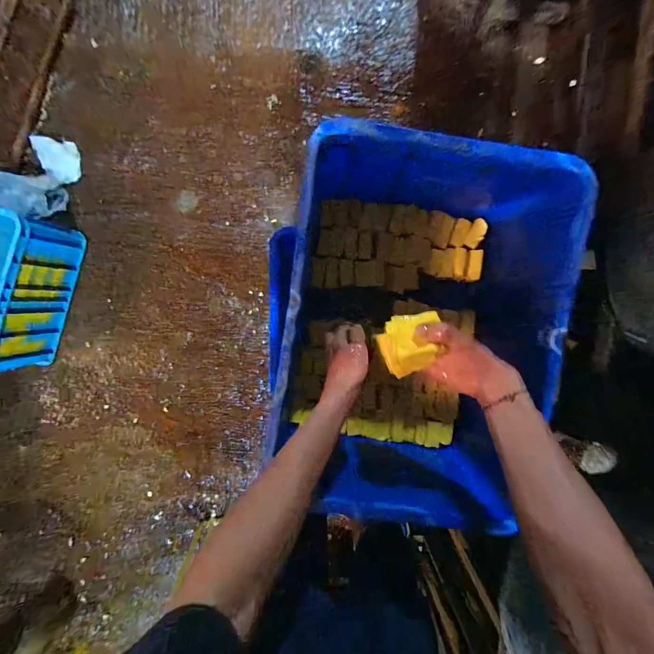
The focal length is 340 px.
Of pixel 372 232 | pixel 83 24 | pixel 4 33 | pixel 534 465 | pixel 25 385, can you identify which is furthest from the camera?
pixel 25 385

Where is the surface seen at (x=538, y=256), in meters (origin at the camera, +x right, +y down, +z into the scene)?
(0.304, -0.101, 0.487)

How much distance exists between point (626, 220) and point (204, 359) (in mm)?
1161

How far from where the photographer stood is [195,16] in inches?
43.62

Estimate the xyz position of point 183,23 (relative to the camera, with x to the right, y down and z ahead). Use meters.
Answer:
(-0.469, -0.992, 1.109)

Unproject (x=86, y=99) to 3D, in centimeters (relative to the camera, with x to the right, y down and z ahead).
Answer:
(-78.4, -74.2, 110.7)

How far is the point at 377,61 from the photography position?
1.111 m

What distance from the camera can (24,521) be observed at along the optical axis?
1.224 meters

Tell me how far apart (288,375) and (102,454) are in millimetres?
1119

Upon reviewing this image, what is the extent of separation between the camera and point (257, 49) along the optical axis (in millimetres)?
1103

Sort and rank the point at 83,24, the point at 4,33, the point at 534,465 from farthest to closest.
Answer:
the point at 83,24 → the point at 4,33 → the point at 534,465

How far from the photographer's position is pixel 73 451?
1224mm

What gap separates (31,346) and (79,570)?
0.830m

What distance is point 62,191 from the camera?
114.9 centimetres

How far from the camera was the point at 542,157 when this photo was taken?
1.368 feet

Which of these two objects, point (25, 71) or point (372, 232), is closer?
point (372, 232)

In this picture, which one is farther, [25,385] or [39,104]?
[25,385]

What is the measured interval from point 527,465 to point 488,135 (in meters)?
1.328

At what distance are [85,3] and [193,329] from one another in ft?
3.465

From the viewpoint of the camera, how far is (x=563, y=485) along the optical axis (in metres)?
0.311

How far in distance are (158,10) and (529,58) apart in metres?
1.215

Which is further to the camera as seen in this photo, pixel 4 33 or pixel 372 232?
pixel 4 33

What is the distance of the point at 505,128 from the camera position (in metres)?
1.242
